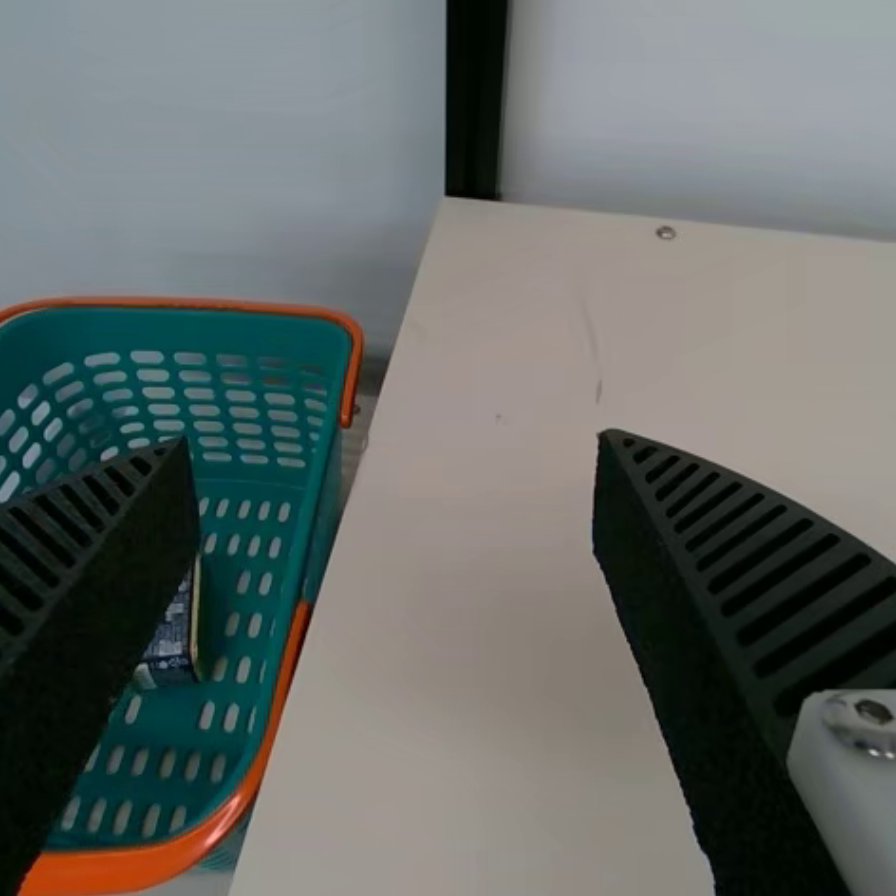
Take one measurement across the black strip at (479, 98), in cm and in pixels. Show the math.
Real size: about 3.8 cm
Opposite edges: (446, 97), (501, 100)
Apparent size = sqrt((501 - 446)^2 + (100 - 97)^2) = 55 px
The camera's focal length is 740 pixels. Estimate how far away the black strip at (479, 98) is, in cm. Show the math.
Depth = focal length * real size / apparent size = 740 * 3.8 / 55 = 51.1 cm
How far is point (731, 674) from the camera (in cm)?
8.0
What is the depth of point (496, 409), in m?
0.428
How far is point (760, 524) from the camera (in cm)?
10.0
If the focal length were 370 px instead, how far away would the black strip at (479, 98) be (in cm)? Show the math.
Depth = focal length * real size / apparent size = 370 * 3.8 / 55 = 25.6 cm
